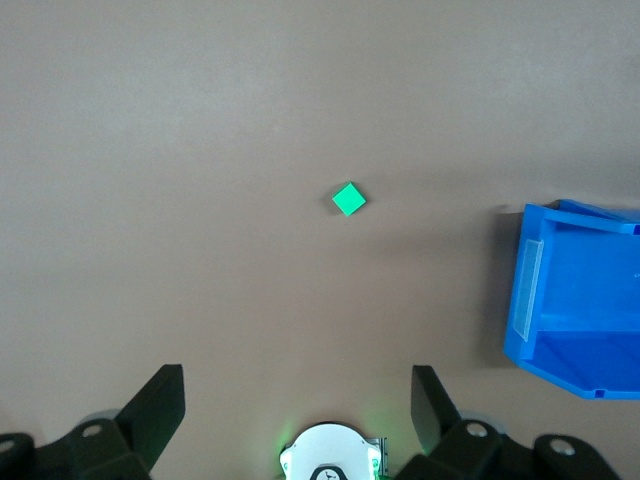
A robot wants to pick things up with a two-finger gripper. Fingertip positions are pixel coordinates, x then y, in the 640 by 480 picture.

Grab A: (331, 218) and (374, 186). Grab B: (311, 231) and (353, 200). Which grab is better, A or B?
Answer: A

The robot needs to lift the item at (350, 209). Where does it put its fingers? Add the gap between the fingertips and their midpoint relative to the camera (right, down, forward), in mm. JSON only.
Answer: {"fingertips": [[334, 209], [362, 185]], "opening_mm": 55, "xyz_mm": [38, -70, 580]}

